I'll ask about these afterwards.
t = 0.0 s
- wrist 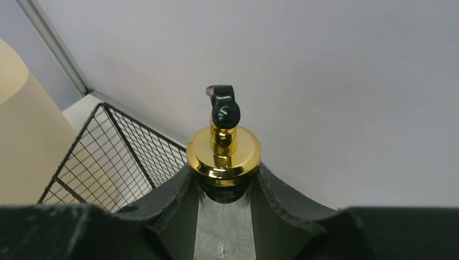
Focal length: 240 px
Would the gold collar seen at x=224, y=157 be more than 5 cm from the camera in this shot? yes
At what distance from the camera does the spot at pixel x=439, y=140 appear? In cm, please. Close to 23.4 cm.
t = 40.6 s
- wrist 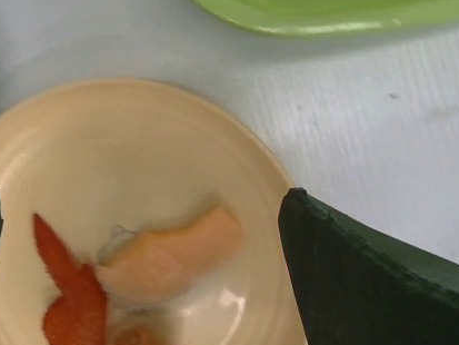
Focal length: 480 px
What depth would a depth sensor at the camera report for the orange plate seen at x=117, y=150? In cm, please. 25.6 cm.
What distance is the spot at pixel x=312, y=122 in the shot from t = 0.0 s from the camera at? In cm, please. The spot at pixel x=312, y=122 in the shot from t = 0.0 s sits about 30.9 cm away.
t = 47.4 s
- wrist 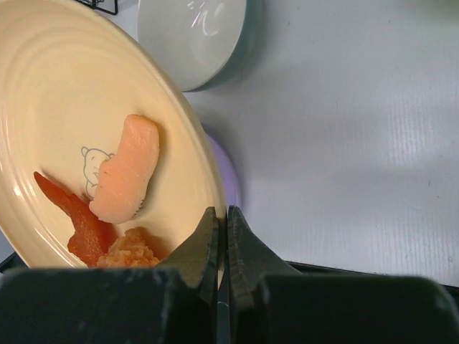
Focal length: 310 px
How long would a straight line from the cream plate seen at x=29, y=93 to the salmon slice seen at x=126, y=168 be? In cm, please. It comes to 7.4 cm.
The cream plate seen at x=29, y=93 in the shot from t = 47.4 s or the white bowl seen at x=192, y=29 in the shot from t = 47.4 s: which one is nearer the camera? Looks like the cream plate.
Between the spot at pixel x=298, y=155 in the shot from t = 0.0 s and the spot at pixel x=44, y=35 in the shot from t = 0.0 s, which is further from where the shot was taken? The spot at pixel x=44, y=35 in the shot from t = 0.0 s, it's more distant.
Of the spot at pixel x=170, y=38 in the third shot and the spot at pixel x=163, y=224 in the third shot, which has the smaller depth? The spot at pixel x=163, y=224 in the third shot, it seems.
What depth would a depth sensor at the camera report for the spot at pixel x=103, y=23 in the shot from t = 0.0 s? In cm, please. About 42.9 cm from the camera.
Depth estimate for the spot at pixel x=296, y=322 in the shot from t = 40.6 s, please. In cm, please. 26.5 cm from the camera.
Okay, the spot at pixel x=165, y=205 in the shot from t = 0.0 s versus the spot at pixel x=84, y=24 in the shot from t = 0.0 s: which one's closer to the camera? It's the spot at pixel x=165, y=205 in the shot from t = 0.0 s.
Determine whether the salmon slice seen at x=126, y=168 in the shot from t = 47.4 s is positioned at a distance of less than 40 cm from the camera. yes
